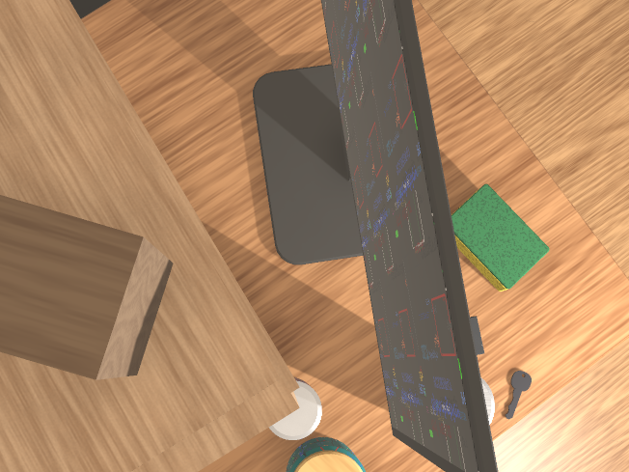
The camera is separated from point <490, 441> by 42.2 centimeters.
Taking the monitor @ <383, 196> as the reference, the key @ <518, 389> is farther away by 28.5 centimeters.
The distance between the lens and point <82, 444> is 27.3 centimeters.
Of point <280, 92> and point <360, 197>, the lower depth value goes to point <360, 197>.
Taking depth into account, the monitor @ <383, 196> and the sponge @ <496, 238> are 30.9 centimeters apart.
